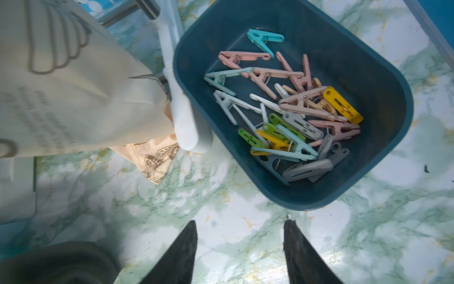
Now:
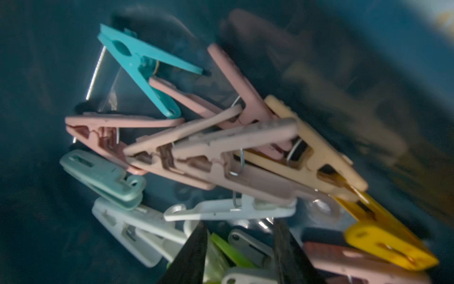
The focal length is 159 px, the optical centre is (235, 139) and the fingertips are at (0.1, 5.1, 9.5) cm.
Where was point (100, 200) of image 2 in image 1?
[218, 90]
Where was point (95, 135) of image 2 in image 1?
[233, 57]
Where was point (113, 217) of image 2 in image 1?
[224, 96]
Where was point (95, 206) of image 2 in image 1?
[217, 90]
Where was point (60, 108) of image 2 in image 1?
[219, 48]
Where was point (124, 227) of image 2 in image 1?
[229, 101]
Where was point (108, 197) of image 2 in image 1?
[223, 90]
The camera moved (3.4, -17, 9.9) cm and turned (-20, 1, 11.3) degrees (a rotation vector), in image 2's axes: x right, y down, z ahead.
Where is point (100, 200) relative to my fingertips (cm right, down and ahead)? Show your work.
In image 1: (218, 90)
Lens distortion: small, but non-square pixels can throw off triangulation
Estimated depth ≈ 9.6 cm
Right of the camera ≈ -8.2 cm
Down from the camera ≈ 3.5 cm
Offset = (right, down, depth) − fingertips = (-8.2, 3.5, 9.6) − (0.1, 5.1, 9.5) = (-8.3, -1.6, 0.1) cm
Would the fingertips close on that exact spot? no
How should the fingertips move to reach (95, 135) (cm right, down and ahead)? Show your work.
In image 1: (233, 57)
Lens distortion: small, but non-square pixels can throw off triangulation
Estimated depth ≈ 9.1 cm
Right of the camera = (x − centre x) × depth ÷ focal length = (95 − 235) × 9.1 ÷ 159 = -8.0 cm
Down from the camera = (y − centre y) × depth ÷ focal length = (135 − 139) × 9.1 ÷ 159 = -0.2 cm
Offset = (right, down, depth) − fingertips = (-8.0, -0.2, 9.1) − (0.1, 5.1, 9.5) = (-8.1, -5.3, -0.4) cm
Would the fingertips close on that exact spot? no
